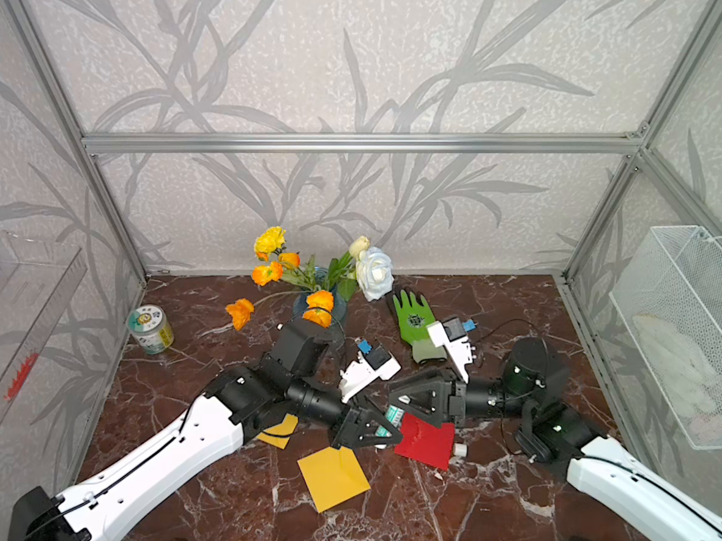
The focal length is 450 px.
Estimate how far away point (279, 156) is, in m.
1.011
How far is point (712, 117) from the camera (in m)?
0.815
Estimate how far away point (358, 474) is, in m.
0.888
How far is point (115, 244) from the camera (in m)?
1.140
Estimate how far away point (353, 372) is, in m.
0.616
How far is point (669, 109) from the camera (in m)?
0.889
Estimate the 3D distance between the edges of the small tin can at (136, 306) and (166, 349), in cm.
11.9
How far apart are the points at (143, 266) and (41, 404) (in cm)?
47.5
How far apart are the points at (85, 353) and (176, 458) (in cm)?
68.6
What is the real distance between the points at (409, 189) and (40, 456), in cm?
96.4
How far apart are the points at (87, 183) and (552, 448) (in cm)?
104.6
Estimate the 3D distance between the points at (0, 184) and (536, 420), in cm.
91.9
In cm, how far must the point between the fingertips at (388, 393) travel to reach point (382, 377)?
4.9
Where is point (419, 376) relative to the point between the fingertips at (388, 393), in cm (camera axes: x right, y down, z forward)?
4.8, -2.3, 1.9
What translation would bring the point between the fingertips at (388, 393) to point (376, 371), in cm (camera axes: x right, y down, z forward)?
-2.1, -3.8, -4.3
